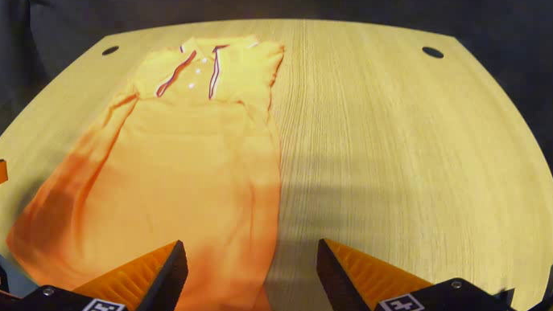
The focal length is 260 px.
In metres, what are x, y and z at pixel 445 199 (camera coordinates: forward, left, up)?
(0.237, -0.187, -0.058)

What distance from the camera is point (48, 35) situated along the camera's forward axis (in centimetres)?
52.5

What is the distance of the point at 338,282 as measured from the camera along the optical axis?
108mm

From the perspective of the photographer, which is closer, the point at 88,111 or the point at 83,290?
the point at 83,290

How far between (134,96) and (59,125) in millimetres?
169

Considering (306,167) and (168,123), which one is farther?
(168,123)

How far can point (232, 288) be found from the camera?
191mm

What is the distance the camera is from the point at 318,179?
0.266 meters

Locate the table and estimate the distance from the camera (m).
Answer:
[411,161], 0.274 m

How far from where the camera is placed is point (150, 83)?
15.52 inches

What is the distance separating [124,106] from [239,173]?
24.1 cm

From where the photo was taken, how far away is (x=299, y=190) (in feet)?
0.849

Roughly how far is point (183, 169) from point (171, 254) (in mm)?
161

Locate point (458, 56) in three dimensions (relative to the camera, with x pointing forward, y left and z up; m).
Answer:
(0.456, -0.442, 0.247)

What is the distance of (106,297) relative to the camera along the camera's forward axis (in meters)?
0.074

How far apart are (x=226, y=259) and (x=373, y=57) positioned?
1.523 feet

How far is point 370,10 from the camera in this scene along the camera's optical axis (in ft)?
1.744

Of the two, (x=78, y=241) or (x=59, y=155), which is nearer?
(x=78, y=241)
